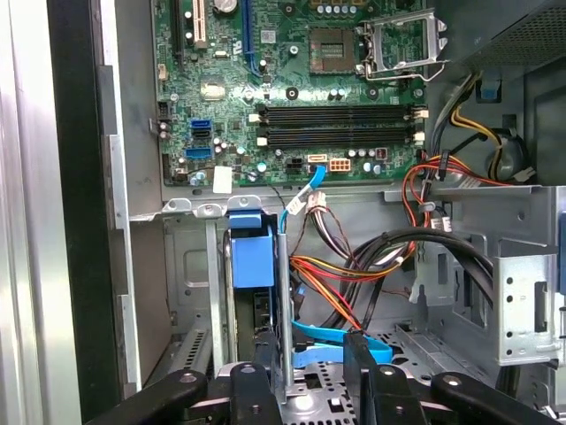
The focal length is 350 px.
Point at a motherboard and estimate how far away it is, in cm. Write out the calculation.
Position in the image: (266, 95)
Endpoints: (158, 93), (425, 88)
Size in pixels = √((425 − 158)² + (93 − 88)²) = 267 px
Real size ≈ 24.9 cm
Distance = focal length × real size / size in pixels = 350 × 24.9 / 267 = 32.6 cm
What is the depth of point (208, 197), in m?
0.328
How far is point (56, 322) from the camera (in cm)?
33.7
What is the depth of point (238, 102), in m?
0.319
